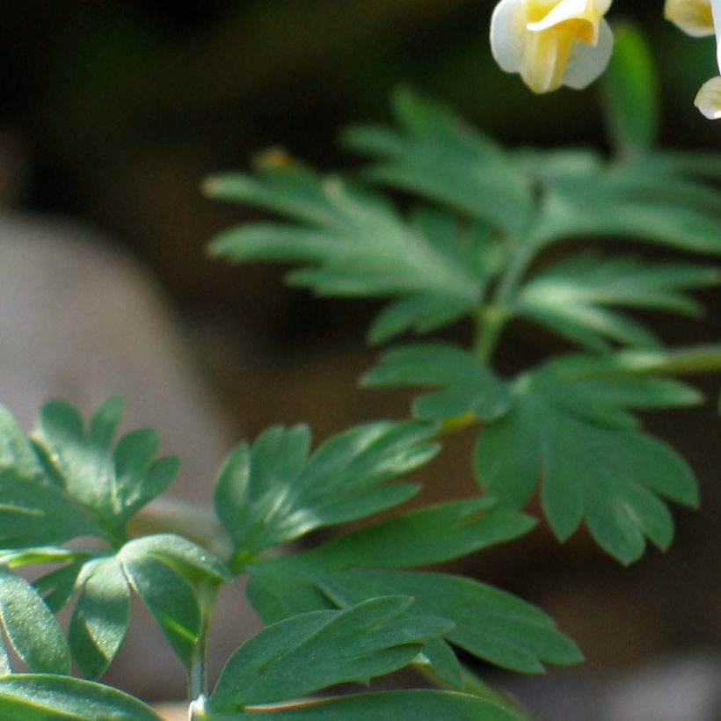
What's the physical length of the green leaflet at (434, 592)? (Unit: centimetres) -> roughly 2.8cm
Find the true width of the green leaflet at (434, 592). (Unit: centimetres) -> roughly 1.3cm
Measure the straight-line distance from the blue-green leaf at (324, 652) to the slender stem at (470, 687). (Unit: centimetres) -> roughly 2.3cm
